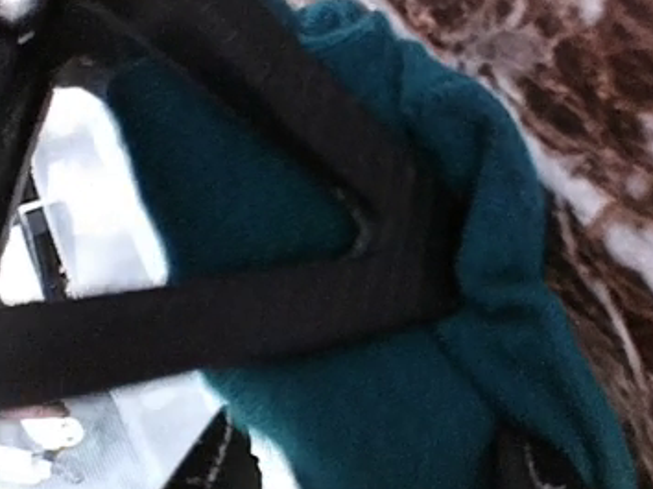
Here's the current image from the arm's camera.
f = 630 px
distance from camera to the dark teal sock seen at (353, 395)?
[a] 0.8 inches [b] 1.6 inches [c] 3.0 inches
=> [c]
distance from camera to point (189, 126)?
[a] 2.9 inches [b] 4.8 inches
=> [a]
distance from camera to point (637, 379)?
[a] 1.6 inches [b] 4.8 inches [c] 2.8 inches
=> [c]
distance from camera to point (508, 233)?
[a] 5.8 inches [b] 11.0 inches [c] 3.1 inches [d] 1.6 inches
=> [c]
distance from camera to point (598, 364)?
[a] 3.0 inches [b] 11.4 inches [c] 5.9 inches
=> [a]
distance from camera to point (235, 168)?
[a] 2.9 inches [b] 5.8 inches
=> [a]
